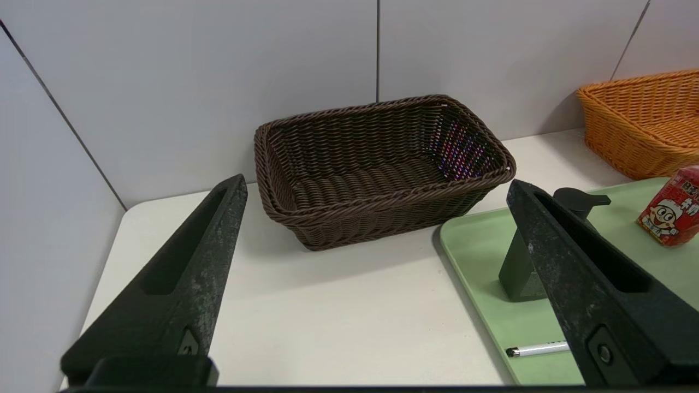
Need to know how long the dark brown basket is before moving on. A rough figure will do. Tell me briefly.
Looks like 30 centimetres.
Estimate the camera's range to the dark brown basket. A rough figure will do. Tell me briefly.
55 centimetres from the camera.
